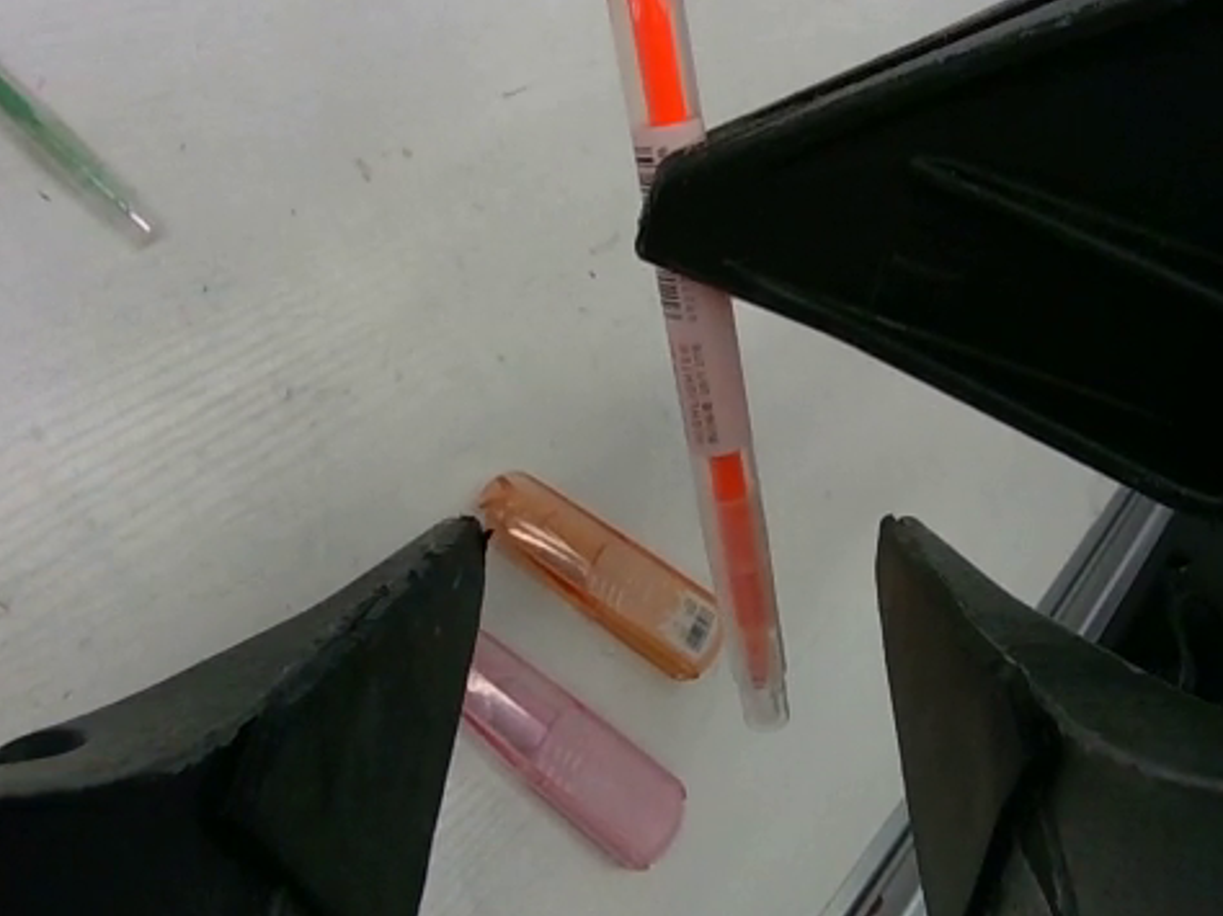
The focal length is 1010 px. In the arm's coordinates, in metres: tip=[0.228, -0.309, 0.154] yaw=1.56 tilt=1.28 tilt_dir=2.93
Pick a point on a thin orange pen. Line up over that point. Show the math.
Thin orange pen: pixel (700, 357)
Where the gripper would land: (397, 636)
Offset right in the image ≈ -0.007 m, ignoring height (the point only appears right of the landing spot because of the viewpoint)
Offset up in the image ≈ 0.022 m
Image right, in the arm's axes = (cos(yaw), sin(yaw)) = (cos(1.56), sin(1.56)) = (0.011, 1.000)
Image up, in the arm's axes = (-sin(yaw), cos(yaw)) = (-1.000, 0.011)
Move = offset right × image right + offset up × image up = -0.007 × (0.011, 1.000) + 0.022 × (-1.000, 0.011) = (-0.022, -0.007) m
Goal = tip + move = (0.228, -0.309) + (-0.022, -0.007) = (0.206, -0.316) m
Length of the move = √((-0.022)² + (-0.007)²) = 0.023 m
Lined up already (within 0.02 m)? 0.023 ≥ 0.02, so no
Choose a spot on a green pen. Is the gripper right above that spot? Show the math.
Green pen: pixel (58, 143)
Where the gripper would land: (397, 636)
Offset right in the image ≈ -0.099 m
Offset up in the image ≈ 0.111 m
Image right, in the arm's axes = (cos(yaw), sin(yaw)) = (cos(1.56), sin(1.56)) = (0.011, 1.000)
Image up, in the arm's axes = (-sin(yaw), cos(yaw)) = (-1.000, 0.011)
Move = offset right × image right + offset up × image up = -0.099 × (0.011, 1.000) + 0.111 × (-1.000, 0.011) = (-0.112, -0.098) m
Goal = tip + move = (0.228, -0.309) + (-0.112, -0.098) = (0.116, -0.407) m
Length of the move = √((-0.112)² + (-0.098)²) = 0.149 m
Lined up (within 0.02 m)? 0.149 ≥ 0.02, so no
